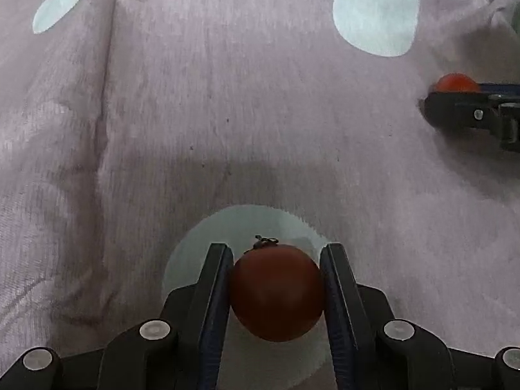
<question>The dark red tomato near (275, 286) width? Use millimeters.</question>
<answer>28 millimeters</answer>
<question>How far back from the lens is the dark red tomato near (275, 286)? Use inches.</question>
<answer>4.0 inches</answer>
